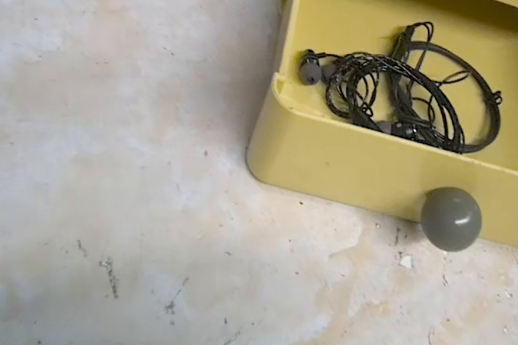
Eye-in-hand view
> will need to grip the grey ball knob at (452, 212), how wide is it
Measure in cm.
2.8cm.
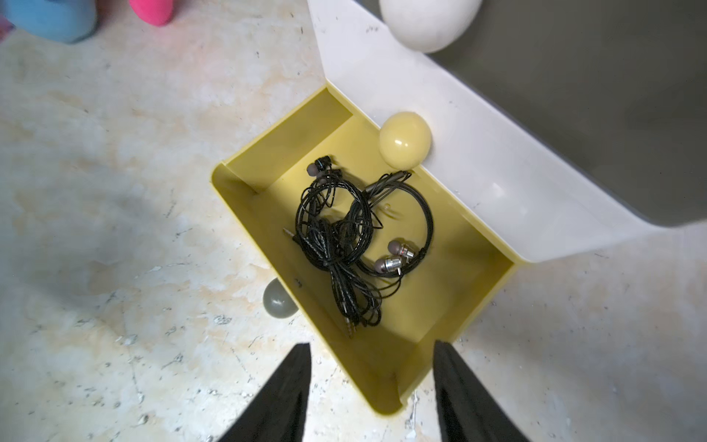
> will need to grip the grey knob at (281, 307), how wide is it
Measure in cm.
1.9cm.
